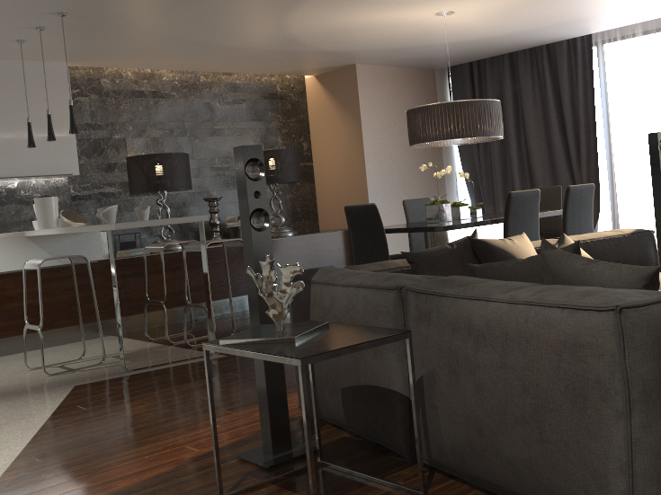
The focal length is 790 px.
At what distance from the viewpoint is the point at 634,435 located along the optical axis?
2.01 metres

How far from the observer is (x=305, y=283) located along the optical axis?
3683 millimetres

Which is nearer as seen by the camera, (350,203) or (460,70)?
(350,203)

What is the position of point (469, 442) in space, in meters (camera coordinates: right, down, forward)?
(0.45, 0.63, 2.56)

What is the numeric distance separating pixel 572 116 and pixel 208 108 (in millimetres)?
3985

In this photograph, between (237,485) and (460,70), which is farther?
(460,70)

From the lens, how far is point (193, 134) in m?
8.55

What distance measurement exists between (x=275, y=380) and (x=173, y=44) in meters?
4.51

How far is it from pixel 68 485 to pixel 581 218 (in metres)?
4.28

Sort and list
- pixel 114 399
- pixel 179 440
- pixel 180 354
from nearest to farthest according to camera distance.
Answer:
pixel 179 440
pixel 114 399
pixel 180 354

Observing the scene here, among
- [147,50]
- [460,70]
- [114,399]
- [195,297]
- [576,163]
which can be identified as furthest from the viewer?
[460,70]

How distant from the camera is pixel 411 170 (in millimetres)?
9196

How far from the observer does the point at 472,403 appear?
251cm

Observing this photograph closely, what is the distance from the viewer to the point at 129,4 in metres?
5.57

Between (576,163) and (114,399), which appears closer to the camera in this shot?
(114,399)

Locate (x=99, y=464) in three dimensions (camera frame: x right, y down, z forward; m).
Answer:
(-0.97, 0.91, 3.50)

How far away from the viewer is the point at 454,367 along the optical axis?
8.51 feet

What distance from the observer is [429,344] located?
274cm

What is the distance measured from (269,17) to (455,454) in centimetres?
444

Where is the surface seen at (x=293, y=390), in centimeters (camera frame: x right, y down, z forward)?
(-20, 78, 442)

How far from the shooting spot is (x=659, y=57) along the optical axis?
7.85 meters

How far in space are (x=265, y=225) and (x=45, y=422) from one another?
192 cm

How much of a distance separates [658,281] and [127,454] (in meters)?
2.39
